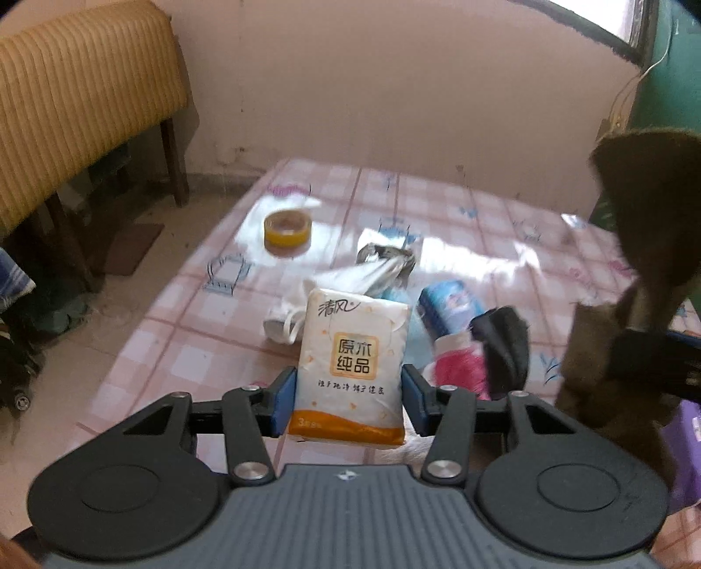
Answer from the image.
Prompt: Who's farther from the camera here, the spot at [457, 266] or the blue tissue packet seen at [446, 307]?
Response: The spot at [457, 266]

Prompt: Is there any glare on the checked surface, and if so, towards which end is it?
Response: Yes, towards the far end

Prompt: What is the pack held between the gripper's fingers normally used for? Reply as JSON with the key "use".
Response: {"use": "holding paper tissues for wiping"}

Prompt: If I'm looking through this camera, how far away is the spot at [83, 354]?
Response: ~69.7cm

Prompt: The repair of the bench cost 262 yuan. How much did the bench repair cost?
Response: 262 yuan

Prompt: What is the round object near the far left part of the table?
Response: A roll of tape

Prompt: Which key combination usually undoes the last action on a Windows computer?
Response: Ctrl+Z

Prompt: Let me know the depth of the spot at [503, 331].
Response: ~27.8cm

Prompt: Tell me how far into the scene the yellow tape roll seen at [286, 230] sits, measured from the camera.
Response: ~39.8cm

